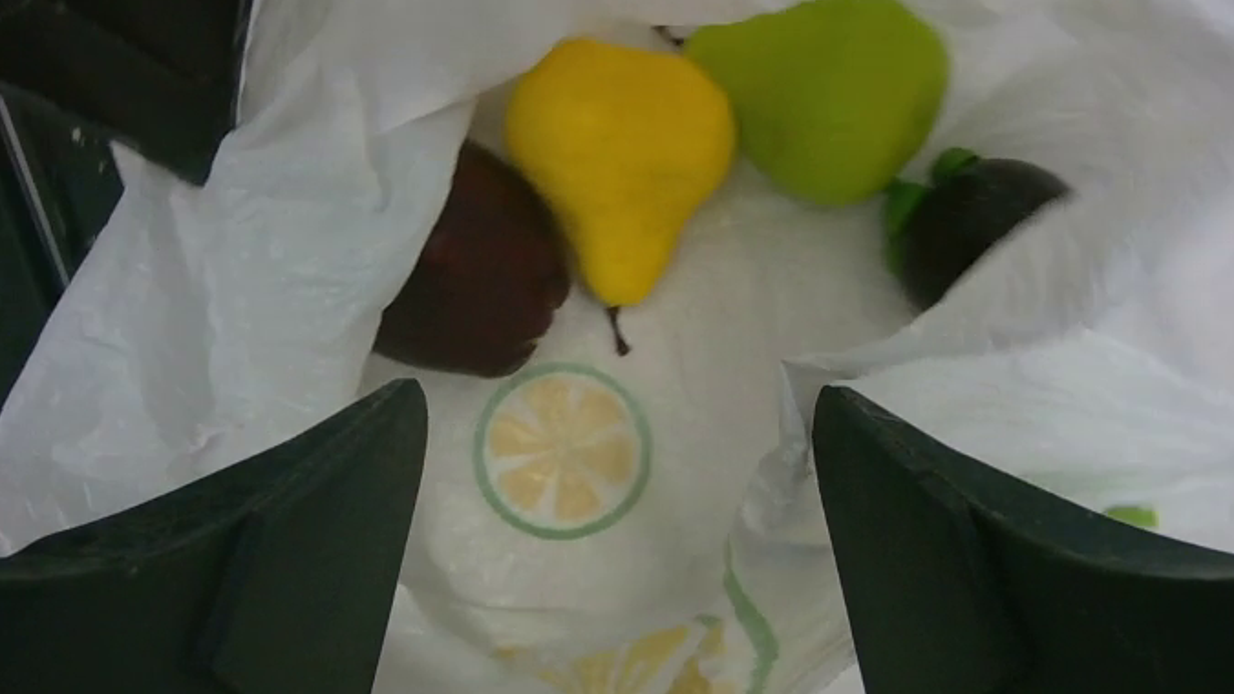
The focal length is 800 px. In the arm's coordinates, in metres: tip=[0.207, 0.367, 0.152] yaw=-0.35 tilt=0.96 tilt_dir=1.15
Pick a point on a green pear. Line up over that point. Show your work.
Green pear: pixel (825, 88)
Spot straight below the gripper: (583, 387)
Gap right in the picture ≈ 0.076 m
Gap up in the picture ≈ 0.098 m
Picture right, in the arm's axes = (cos(yaw), sin(yaw)) = (cos(-0.35), sin(-0.35)) = (0.939, -0.343)
Picture up, in the arm's axes = (-sin(yaw), cos(yaw)) = (0.343, 0.939)
Move = gap right · picture right + gap up · picture up = 0.076 · (0.939, -0.343) + 0.098 · (0.343, 0.939) = (0.105, 0.066) m
Goal = tip + move = (0.207, 0.367) + (0.105, 0.066) = (0.312, 0.433) m
Length of the move = √(0.105² + 0.066²) = 0.124 m
Lined up already (within 0.02 m)? 0.124 ≥ 0.02, so no
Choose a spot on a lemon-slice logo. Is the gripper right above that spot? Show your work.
Lemon-slice logo: pixel (563, 450)
Spot straight below the gripper: (583, 387)
Gap right in the picture ≈ -0.007 m
Gap up in the picture ≈ -0.024 m
Picture right, in the arm's axes = (cos(yaw), sin(yaw)) = (cos(-0.35), sin(-0.35)) = (0.939, -0.343)
Picture up, in the arm's axes = (-sin(yaw), cos(yaw)) = (0.343, 0.939)
Move = gap right · picture right + gap up · picture up = -0.007 · (0.939, -0.343) + (-0.024) · (0.343, 0.939) = (-0.015, -0.020) m
Goal = tip + move = (0.207, 0.367) + (-0.015, -0.020) = (0.192, 0.347) m
Length of the move = √((-0.015)² + (-0.020)²) = 0.025 m
Lined up (within 0.02 m)? 0.025 ≥ 0.02, so no
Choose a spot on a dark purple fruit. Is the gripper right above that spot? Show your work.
Dark purple fruit: pixel (971, 214)
Spot straight below the gripper: (583, 387)
Gap right in the picture ≈ 0.131 m
Gap up in the picture ≈ 0.059 m
Picture right, in the arm's axes = (cos(yaw), sin(yaw)) = (cos(-0.35), sin(-0.35)) = (0.939, -0.343)
Picture up, in the arm's axes = (-sin(yaw), cos(yaw)) = (0.343, 0.939)
Move = gap right · picture right + gap up · picture up = 0.131 · (0.939, -0.343) + 0.059 · (0.343, 0.939) = (0.143, 0.010) m
Goal = tip + move = (0.207, 0.367) + (0.143, 0.010) = (0.350, 0.377) m
Length of the move = √(0.143² + 0.010²) = 0.143 m
Lined up (within 0.02 m)? 0.143 ≥ 0.02, so no
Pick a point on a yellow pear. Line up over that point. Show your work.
Yellow pear: pixel (622, 152)
Spot straight below the gripper: (583, 387)
Gap right in the picture ≈ 0.010 m
Gap up in the picture ≈ 0.075 m
Picture right, in the arm's axes = (cos(yaw), sin(yaw)) = (cos(-0.35), sin(-0.35)) = (0.939, -0.343)
Picture up, in the arm's axes = (-sin(yaw), cos(yaw)) = (0.343, 0.939)
Move = gap right · picture right + gap up · picture up = 0.010 · (0.939, -0.343) + 0.075 · (0.343, 0.939) = (0.035, 0.067) m
Goal = tip + move = (0.207, 0.367) + (0.035, 0.067) = (0.242, 0.434) m
Length of the move = √(0.035² + 0.067²) = 0.076 m
Lined up already (within 0.02 m)? 0.076 ≥ 0.02, so no
